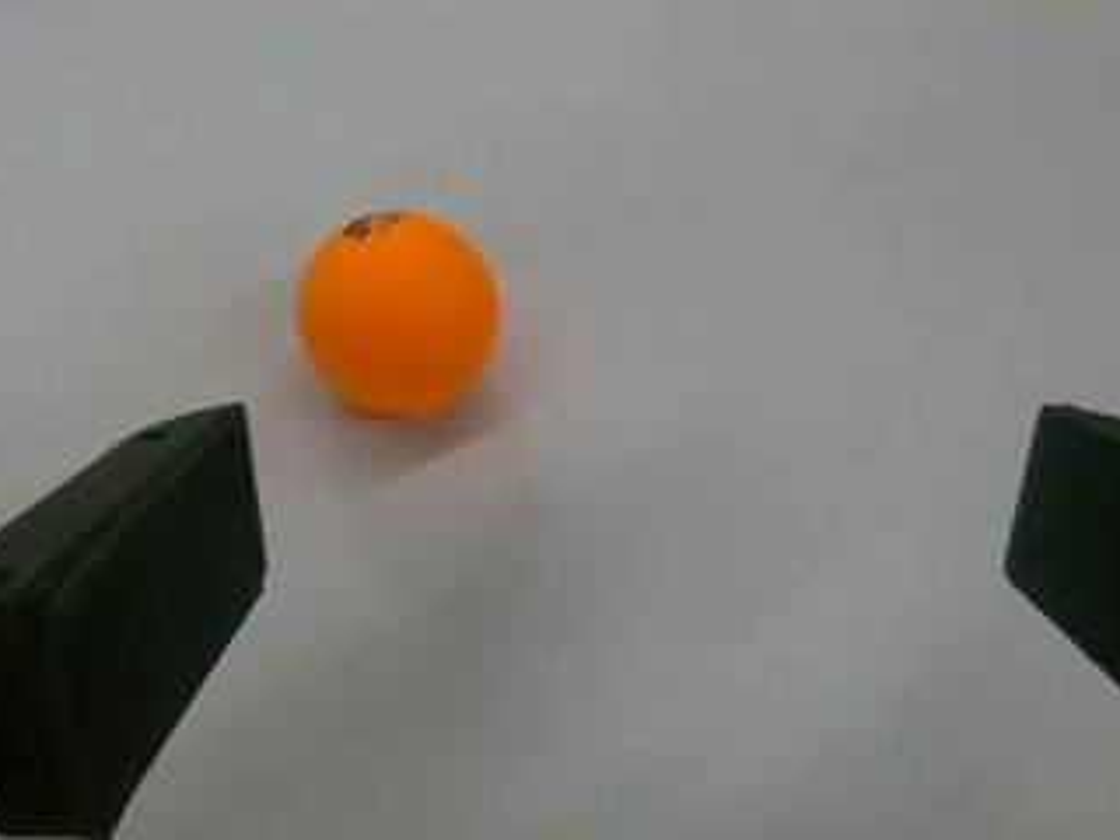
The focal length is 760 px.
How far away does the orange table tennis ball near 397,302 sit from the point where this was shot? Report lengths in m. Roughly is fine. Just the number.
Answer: 0.14
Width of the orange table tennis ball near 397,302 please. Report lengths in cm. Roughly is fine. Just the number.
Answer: 4
